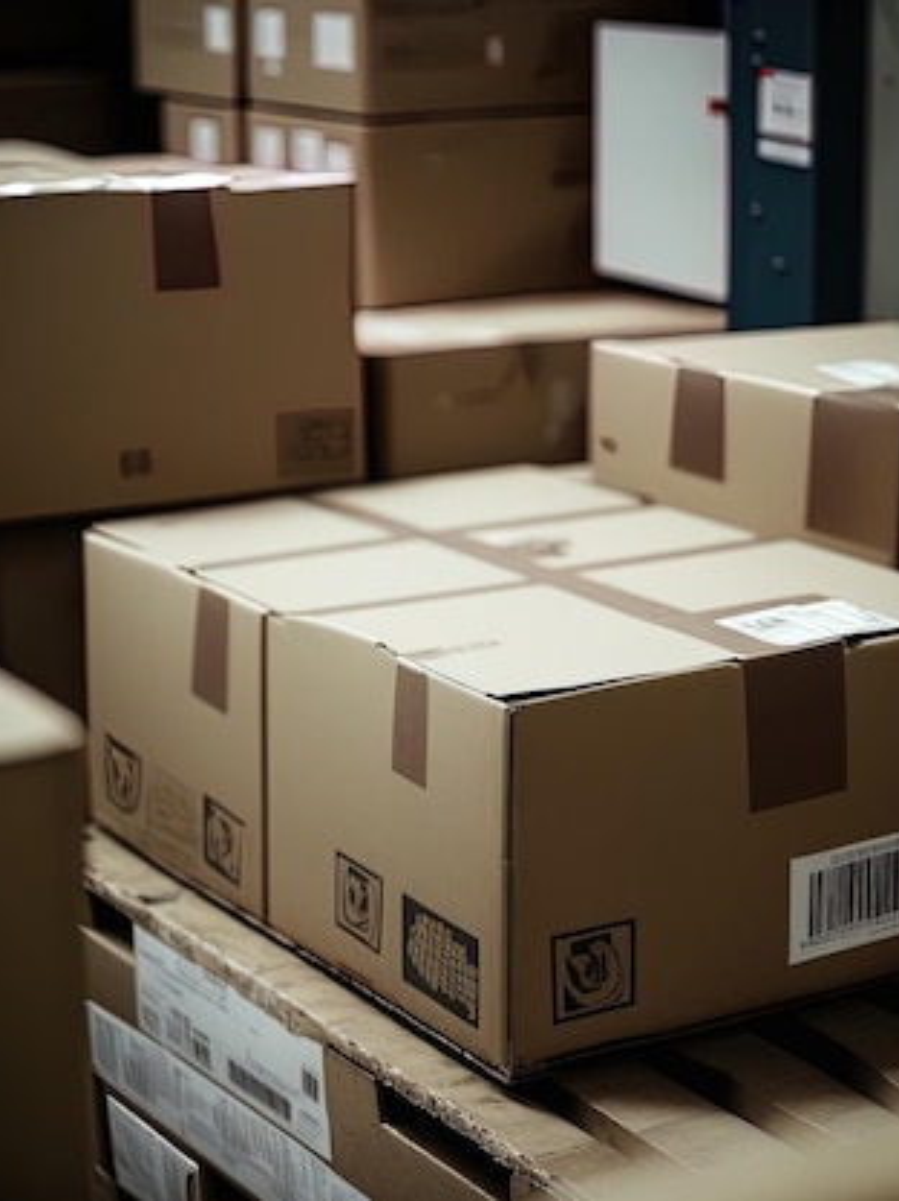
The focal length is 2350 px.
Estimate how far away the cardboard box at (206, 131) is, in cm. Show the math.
Endpoints: (159, 131), (243, 131)
Physical size ≈ 12.2 cm
Size in pixels = 243 − 159 = 84 px
Distance from the camera = focal length × physical size / size in pixels = 2350 × 12.2 / 84 = 341.3 cm
